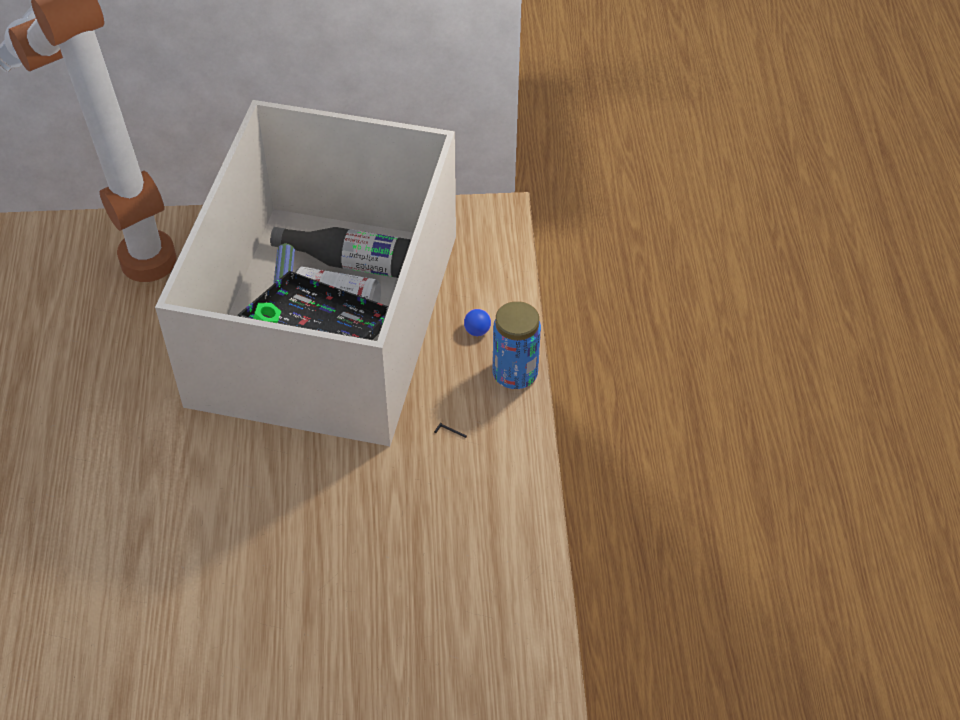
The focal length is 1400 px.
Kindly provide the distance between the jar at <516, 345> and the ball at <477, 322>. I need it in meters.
My estimate is 0.13 meters.
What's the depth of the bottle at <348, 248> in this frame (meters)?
2.07 meters from the camera.
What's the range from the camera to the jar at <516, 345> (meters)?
About 1.90 meters from the camera.
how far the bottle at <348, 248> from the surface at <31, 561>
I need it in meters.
~0.63 meters
